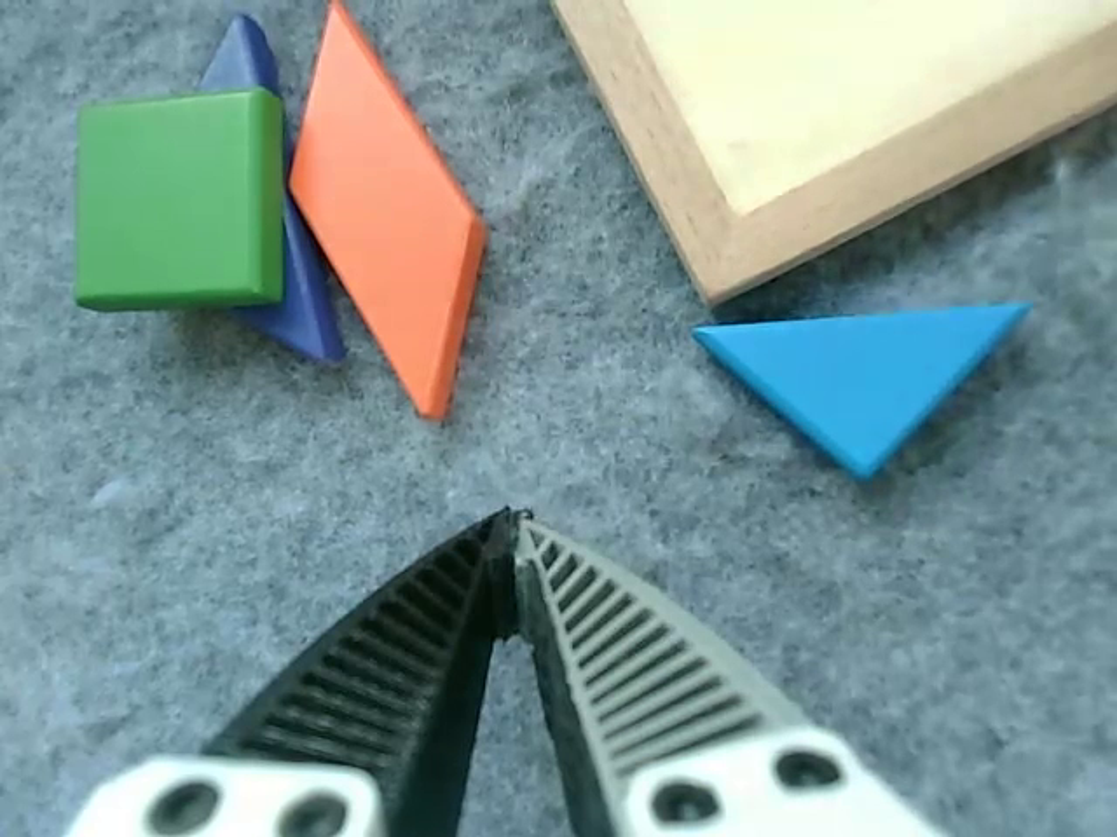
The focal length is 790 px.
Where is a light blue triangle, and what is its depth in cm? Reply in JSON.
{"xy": [864, 367], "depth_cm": 11.3}
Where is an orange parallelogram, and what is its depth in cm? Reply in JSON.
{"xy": [386, 208], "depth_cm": 12.9}
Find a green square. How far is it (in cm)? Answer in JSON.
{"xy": [178, 197], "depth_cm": 12.8}
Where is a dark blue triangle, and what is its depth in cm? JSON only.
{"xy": [299, 281], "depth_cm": 13.2}
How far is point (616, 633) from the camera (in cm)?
9.4
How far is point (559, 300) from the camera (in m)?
0.131
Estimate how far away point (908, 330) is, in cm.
11.2
